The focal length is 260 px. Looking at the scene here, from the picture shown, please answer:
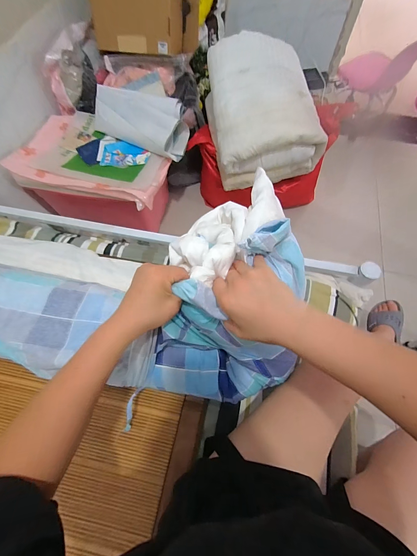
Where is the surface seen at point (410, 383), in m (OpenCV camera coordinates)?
(0.178, 0.093, 0.227)

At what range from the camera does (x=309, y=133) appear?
89.1 cm

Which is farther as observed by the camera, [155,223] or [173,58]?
[155,223]

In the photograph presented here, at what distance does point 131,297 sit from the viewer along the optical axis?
33.1cm

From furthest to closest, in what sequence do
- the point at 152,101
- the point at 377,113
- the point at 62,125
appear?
the point at 377,113 > the point at 62,125 > the point at 152,101

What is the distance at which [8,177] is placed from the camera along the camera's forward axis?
3.239 feet

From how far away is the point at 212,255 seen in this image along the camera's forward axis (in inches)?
14.36

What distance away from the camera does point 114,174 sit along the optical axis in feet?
3.192

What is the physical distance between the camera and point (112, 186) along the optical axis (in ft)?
3.009

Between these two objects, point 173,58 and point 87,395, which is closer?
point 87,395

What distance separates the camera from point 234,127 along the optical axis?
36.16 inches

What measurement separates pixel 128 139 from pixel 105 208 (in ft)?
1.052

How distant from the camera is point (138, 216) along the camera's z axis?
4.063ft

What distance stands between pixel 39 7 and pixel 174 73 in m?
0.582

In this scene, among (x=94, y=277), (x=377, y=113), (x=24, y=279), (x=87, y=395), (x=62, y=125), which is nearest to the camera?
(x=87, y=395)

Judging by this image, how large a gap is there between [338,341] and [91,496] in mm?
593

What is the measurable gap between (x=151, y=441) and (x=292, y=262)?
19.63 inches

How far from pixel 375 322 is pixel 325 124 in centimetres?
83.1

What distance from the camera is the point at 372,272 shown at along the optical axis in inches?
25.90

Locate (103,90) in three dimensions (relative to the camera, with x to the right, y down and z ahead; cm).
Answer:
(-42.4, -75.3, 103.4)

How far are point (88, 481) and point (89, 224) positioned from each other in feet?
2.044

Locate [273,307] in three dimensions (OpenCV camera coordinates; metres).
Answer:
(0.073, 0.033, 0.288)
